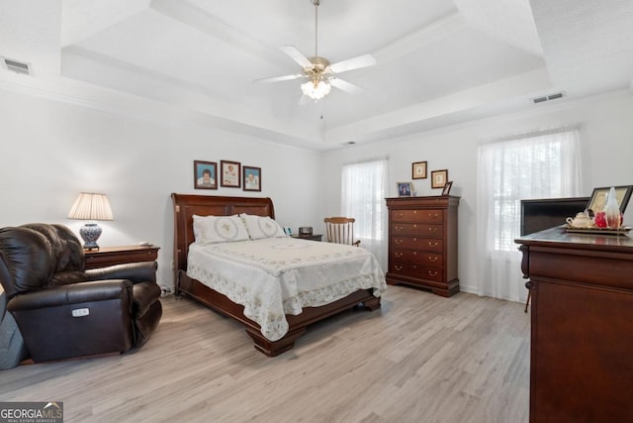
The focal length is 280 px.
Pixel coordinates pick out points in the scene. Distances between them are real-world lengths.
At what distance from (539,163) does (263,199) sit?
13.3 ft

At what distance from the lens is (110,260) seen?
10.3 ft

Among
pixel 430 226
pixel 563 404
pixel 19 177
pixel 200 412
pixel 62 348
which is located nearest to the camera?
pixel 563 404

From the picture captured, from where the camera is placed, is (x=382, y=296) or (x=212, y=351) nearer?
(x=212, y=351)

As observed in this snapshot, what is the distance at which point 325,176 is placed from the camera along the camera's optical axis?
20.4 feet

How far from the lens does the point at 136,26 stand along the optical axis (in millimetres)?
2873

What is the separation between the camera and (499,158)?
382 cm

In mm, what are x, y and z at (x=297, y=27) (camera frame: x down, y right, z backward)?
(-1981, -208, -3021)

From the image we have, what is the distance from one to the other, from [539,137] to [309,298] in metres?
3.46

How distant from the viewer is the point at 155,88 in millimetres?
3490

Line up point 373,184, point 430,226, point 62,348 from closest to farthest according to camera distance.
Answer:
point 62,348 → point 430,226 → point 373,184

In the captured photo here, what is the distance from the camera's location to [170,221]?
412 cm

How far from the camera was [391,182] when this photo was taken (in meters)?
5.05

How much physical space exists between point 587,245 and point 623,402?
568mm

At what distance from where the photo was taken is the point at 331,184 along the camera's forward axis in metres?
6.08

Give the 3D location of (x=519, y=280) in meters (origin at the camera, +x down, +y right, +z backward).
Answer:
(0.91, 2.67, -3.69)

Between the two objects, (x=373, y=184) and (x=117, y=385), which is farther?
(x=373, y=184)

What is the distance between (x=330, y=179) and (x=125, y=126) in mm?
3736

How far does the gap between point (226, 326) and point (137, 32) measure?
321cm

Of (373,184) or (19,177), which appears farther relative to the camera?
(373,184)

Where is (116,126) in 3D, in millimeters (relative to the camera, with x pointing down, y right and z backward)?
(-1109, -2611, -3658)

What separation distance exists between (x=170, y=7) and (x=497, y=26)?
306 centimetres

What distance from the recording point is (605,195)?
1969 millimetres
